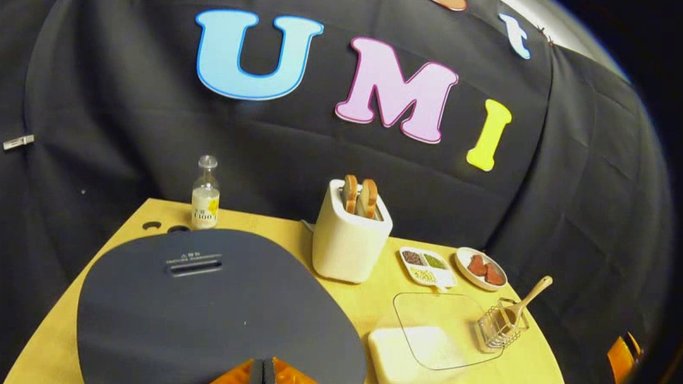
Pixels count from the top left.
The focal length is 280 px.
> What's the distance from my viewpoint to the spot at pixel x=283, y=184 (millimetres)?
752 mm
> Which of the two, the rice cooker @ x=194, y=313 or the spot at pixel x=287, y=314, is further from the camera?
The spot at pixel x=287, y=314
> If you measured straight from the rice cooker @ x=194, y=313 to the spot at pixel x=332, y=326 with a ruler, what would you get (millimetres)?
106 mm
> From where this photo was taken, how far away is the spot at pixel x=332, y=326 (millimetres)?
188 mm
> What distance is the spot at pixel x=241, y=239 from the camera at (millimetres)?
257 mm
> Camera distance of the spot at pixel x=347, y=271 (millimetres)?
533 mm
> depth from camera for the spot at pixel x=175, y=119
Report lengths in millimetres.
594 mm
> The spot at pixel x=175, y=119 is how far from the spot at pixel x=241, y=239 (millimetres)?
536 mm
